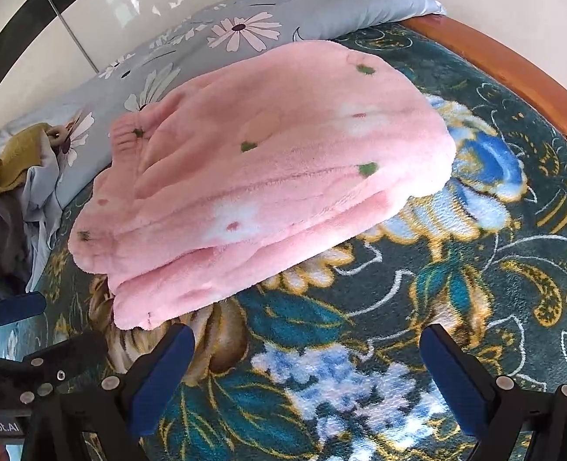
A string stretched from the spot at (x=239, y=372) to the spot at (x=455, y=226) would measure 195 millimeters.
A string stretched from the spot at (x=219, y=376) to the spot at (x=362, y=165) would measure 177 millimeters.
A string stretched from the spot at (x=391, y=261) to the spot at (x=323, y=65) would measure 159 millimeters.
Between the spot at (x=323, y=65) and the spot at (x=206, y=309), the one more in the foreground is the spot at (x=323, y=65).
The scene depth at the spot at (x=362, y=165) is 141 millimeters.
The distance between the lens and the spot at (x=391, y=261) is 179 millimeters.
The depth of the spot at (x=239, y=372) is 175 millimeters.
